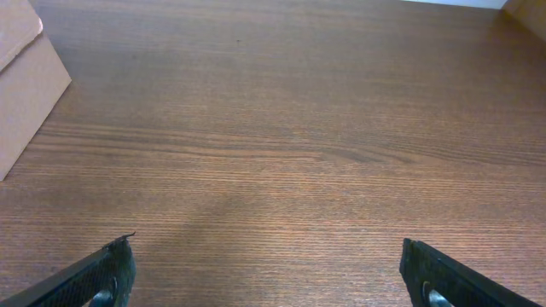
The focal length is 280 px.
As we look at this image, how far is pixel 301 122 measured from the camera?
0.305 metres

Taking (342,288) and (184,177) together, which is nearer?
(342,288)

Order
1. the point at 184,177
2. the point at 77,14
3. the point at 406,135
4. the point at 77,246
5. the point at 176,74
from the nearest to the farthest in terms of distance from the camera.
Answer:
1. the point at 77,246
2. the point at 184,177
3. the point at 406,135
4. the point at 176,74
5. the point at 77,14

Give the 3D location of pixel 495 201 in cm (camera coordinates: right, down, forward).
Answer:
(21.7, 4.8, 26.5)

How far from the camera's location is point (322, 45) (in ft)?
1.364

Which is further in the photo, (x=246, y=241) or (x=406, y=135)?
(x=406, y=135)

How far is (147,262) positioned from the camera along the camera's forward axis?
7.76 inches

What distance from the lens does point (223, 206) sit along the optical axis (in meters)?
0.231

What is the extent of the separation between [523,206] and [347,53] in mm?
279

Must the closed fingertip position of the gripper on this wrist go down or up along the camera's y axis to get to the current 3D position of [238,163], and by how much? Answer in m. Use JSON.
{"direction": "up", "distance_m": 0.025}

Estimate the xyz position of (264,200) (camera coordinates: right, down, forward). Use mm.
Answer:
(-5, 42, 239)

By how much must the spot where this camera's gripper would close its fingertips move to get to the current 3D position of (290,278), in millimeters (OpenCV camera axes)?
(15, 57, 106)

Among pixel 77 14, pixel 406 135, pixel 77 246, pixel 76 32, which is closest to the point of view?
pixel 77 246

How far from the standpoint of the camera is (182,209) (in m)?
0.226

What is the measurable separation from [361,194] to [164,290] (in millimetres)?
178

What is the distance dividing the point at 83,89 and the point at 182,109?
11.3 centimetres

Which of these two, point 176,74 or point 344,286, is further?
point 176,74

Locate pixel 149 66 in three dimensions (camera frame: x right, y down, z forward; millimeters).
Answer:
(-149, -107, 340)

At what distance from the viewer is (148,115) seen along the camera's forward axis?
0.943 ft

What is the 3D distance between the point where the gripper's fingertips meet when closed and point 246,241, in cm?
12.6

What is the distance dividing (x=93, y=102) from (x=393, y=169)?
1.045 feet

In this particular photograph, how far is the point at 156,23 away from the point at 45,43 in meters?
0.174

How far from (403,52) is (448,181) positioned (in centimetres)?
24.3

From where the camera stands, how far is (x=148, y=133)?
0.272m

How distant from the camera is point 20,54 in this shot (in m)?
0.233

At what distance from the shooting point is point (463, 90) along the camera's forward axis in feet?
1.246

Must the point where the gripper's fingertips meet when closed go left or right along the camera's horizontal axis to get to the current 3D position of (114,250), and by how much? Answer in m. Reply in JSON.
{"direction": "left", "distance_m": 0.047}
